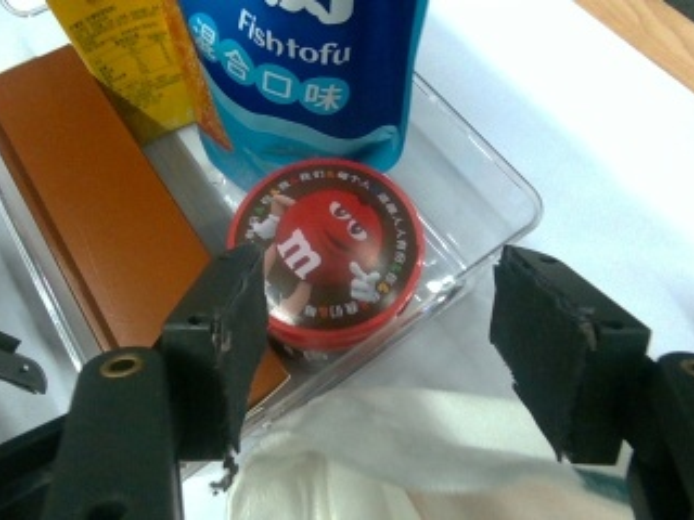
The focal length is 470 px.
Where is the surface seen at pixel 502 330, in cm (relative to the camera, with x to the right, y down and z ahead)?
(3.1, 1.4, 9.6)

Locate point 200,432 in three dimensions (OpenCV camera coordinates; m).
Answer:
(-0.024, 0.028, 0.075)

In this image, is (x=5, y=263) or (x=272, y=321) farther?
(x=5, y=263)

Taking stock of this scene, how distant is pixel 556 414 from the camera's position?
0.079 m

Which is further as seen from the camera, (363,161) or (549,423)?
(363,161)

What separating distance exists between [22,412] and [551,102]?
0.321 m

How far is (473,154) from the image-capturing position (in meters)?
0.265

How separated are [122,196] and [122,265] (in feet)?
0.098

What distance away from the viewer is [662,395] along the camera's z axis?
64 mm

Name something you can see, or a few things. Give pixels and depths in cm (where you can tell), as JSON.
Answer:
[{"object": "round red tin", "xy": [330, 254], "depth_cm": 15.0}, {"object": "tray", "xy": [480, 163]}]

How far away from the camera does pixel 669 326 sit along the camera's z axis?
9.05 inches

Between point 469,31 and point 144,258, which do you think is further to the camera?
point 469,31

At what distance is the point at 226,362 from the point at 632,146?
279 millimetres

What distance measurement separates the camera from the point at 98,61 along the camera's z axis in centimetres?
20.4

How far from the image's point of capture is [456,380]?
217mm

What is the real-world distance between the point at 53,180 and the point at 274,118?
0.311 feet

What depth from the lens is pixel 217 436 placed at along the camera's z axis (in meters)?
0.075

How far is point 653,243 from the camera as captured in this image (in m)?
0.247
